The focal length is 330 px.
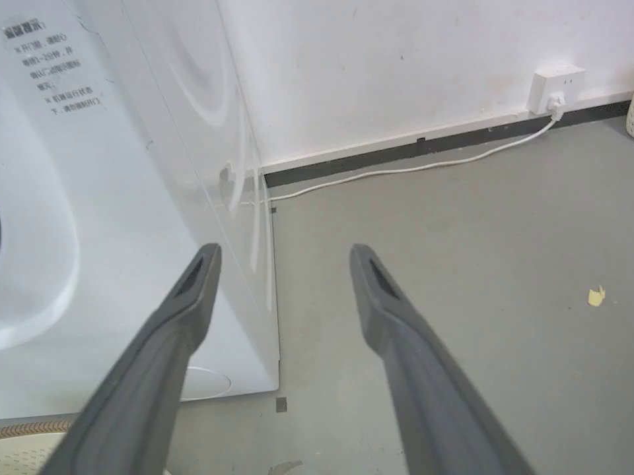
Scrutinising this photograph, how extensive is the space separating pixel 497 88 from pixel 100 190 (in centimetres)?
83.4

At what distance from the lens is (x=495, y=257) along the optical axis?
612 mm

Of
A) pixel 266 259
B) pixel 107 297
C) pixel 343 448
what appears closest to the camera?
pixel 107 297

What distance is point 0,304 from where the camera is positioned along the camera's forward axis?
28.9cm

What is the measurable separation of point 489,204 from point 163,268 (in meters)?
0.658

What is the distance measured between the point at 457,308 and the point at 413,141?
16.72 inches

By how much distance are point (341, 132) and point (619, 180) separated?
57.3 centimetres

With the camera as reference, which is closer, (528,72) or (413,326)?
(413,326)

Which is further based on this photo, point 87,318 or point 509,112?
point 509,112

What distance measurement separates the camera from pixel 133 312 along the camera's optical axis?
11.45 inches

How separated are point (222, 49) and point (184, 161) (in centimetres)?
38.8

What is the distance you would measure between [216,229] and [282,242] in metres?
0.421

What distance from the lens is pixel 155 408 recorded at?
0.060 metres

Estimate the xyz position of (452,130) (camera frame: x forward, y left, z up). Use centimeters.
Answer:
(79.5, -31.4, 25.3)

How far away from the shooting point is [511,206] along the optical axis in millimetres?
691

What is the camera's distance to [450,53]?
2.265 feet

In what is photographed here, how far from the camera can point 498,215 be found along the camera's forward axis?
0.679m

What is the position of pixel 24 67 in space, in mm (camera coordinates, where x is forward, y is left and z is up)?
(144, 150, 88)

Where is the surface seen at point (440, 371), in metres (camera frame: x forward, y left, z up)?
(0.071, -0.025, -0.028)

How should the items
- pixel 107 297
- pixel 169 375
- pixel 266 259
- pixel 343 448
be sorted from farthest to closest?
1. pixel 266 259
2. pixel 343 448
3. pixel 107 297
4. pixel 169 375

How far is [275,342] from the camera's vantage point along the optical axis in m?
0.499

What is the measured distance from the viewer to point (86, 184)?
0.193 m

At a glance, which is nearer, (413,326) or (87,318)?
(413,326)
